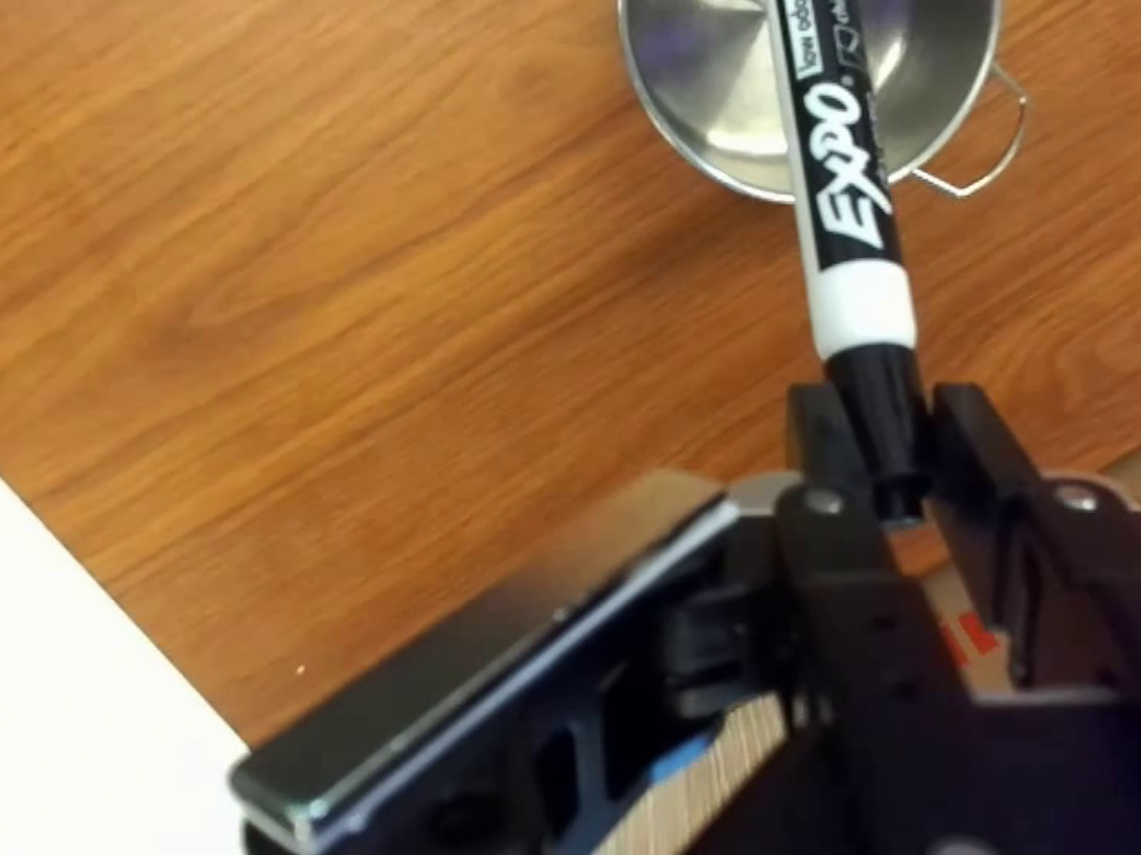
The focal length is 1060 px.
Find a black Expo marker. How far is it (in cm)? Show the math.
Position in the image: (861, 309)
Edge pixels: (797, 224), (892, 208)
Size in pixels = √((892 − 797)² + (224 − 208)²) = 96 px
True size ≈ 1.7 cm
Depth = focal length × true size / size in pixels = 1060 × 1.7 / 96 = 18.8 cm
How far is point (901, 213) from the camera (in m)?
0.36
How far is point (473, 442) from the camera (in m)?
0.37
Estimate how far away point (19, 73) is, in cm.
31.7
